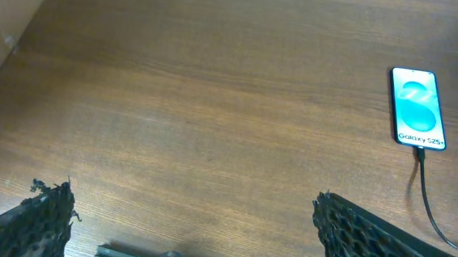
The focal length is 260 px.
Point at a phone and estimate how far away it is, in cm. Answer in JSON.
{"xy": [415, 99], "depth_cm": 48.0}
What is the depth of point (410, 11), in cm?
57.6
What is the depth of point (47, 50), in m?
0.578
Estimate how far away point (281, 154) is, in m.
0.456
